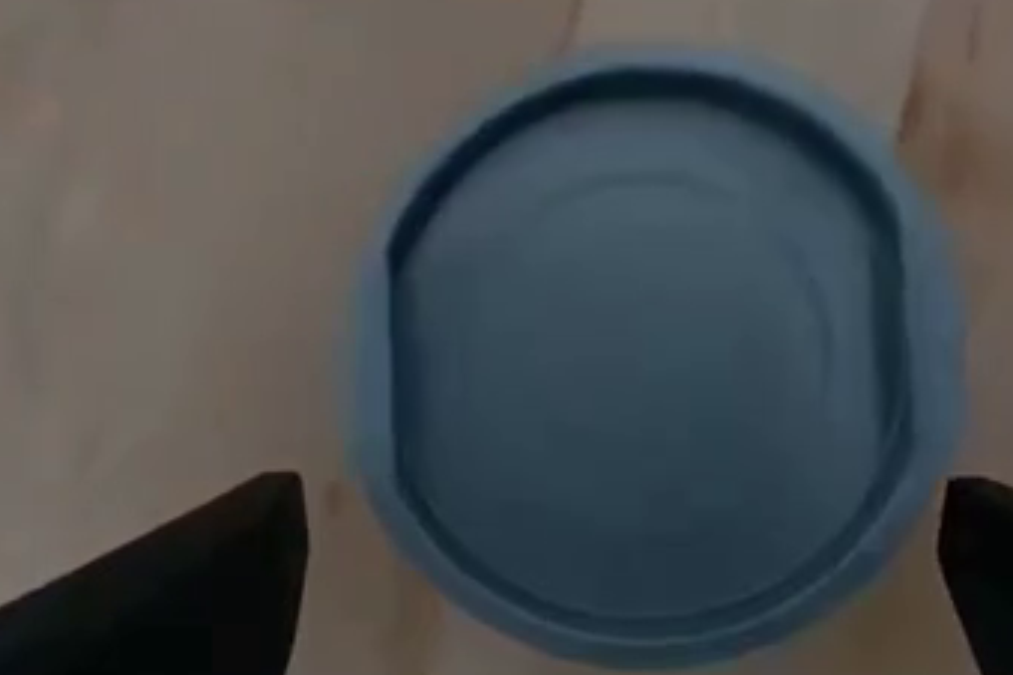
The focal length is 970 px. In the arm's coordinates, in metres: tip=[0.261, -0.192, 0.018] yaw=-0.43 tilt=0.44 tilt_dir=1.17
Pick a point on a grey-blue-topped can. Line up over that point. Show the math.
Grey-blue-topped can: at (634, 350)
Going straight down, the gripper lands at: (642, 528)
Offset right in the image ≈ -0.002 m
Offset up in the image ≈ 0.020 m
Image right, in the arm's axes = (cos(yaw), sin(yaw)) = (cos(-0.43), sin(-0.43)) = (0.909, -0.417)
Image up, in the arm's axes = (-sin(yaw), cos(yaw)) = (0.417, 0.909)
Move = offset right * image right + offset up * image up = -0.002 * (0.909, -0.417) + 0.020 * (0.417, 0.909) = (0.007, 0.019) m
New position = tip + move = (0.261, -0.192) + (0.007, 0.019) = (0.268, -0.173) m
Length of the move = sqrt(0.007^2 + 0.019^2) = 0.02025 m
Lined up already (within 0.02 m)? 0.02025 >= 0.02, so no
